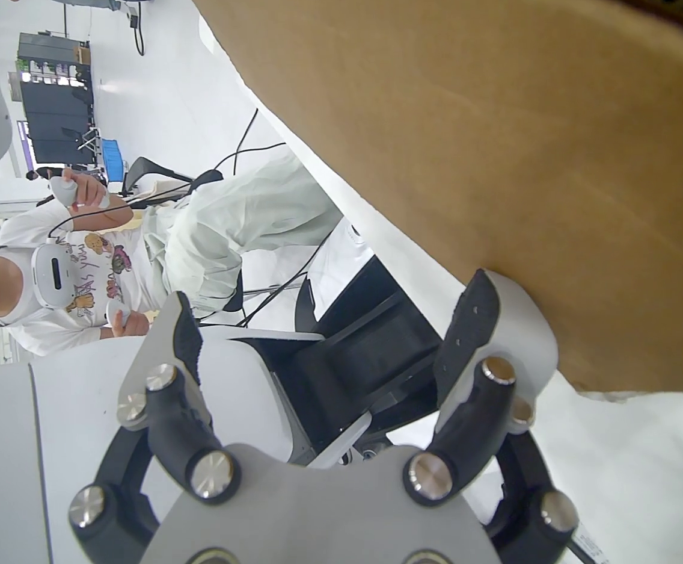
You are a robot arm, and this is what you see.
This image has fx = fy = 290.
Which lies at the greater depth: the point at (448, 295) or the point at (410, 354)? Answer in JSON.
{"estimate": "point at (410, 354)"}
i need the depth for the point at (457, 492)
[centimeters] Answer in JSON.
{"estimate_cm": 5.5}
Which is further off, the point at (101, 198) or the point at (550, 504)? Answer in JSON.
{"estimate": "point at (101, 198)"}
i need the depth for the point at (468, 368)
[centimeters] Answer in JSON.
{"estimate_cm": 7.9}
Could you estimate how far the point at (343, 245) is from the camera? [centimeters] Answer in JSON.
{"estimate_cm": 66.7}
